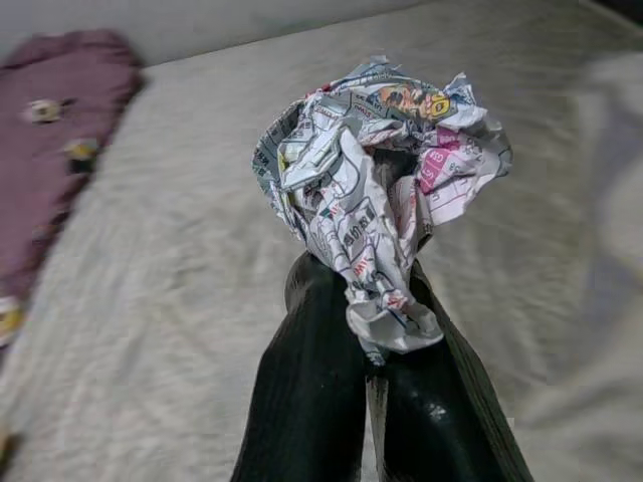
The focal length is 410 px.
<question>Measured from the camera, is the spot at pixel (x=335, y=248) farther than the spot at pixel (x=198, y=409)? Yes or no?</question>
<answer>no</answer>
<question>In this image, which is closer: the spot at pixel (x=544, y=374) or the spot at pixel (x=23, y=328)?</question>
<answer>the spot at pixel (x=544, y=374)</answer>
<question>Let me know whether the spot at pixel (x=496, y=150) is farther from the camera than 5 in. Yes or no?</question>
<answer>no</answer>
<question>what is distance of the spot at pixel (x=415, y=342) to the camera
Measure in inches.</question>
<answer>2.4 in</answer>
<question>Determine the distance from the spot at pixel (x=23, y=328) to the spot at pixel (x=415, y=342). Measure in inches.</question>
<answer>28.6 in</answer>
